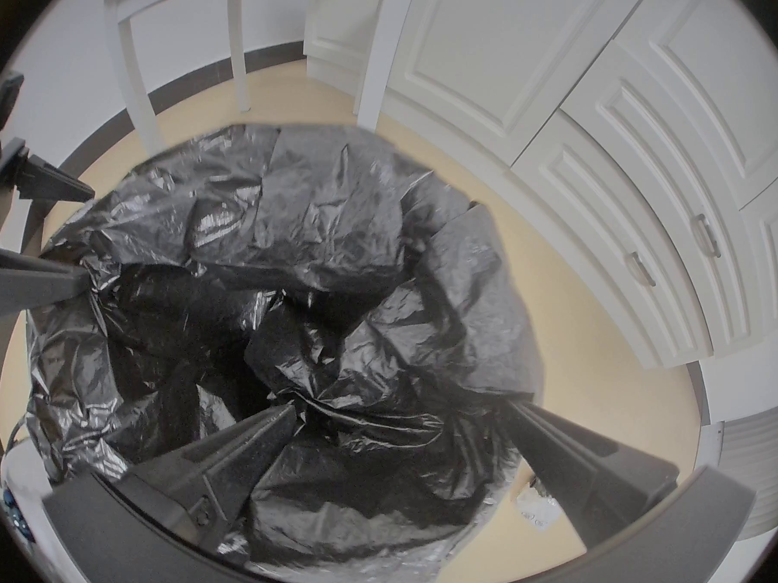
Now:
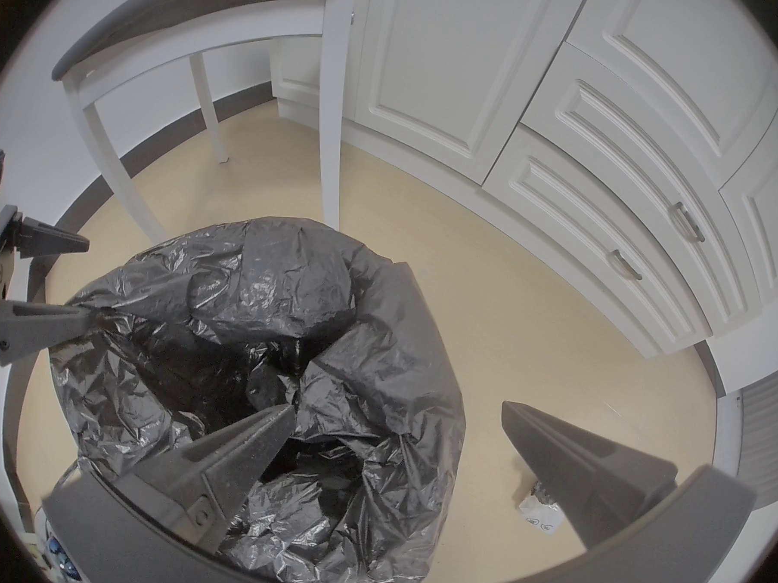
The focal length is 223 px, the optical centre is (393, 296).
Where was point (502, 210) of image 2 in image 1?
[527, 195]
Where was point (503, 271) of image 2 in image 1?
[522, 256]
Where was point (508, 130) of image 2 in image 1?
[546, 114]
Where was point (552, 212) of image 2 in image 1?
[578, 204]
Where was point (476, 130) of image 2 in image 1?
[514, 109]
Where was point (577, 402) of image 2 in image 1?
[580, 399]
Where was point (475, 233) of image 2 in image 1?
[497, 214]
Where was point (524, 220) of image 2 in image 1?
[548, 208]
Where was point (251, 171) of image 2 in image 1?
[272, 122]
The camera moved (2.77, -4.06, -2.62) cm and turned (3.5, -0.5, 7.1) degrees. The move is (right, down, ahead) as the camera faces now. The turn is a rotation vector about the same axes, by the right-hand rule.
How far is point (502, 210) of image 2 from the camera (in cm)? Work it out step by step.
Match in image 1: (527, 195)
Lens distortion: too large to triangulate
Depth ≈ 51.5 cm
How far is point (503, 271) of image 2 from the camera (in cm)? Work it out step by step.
Match in image 1: (522, 256)
Lens distortion: too large to triangulate
Depth ≈ 49.6 cm
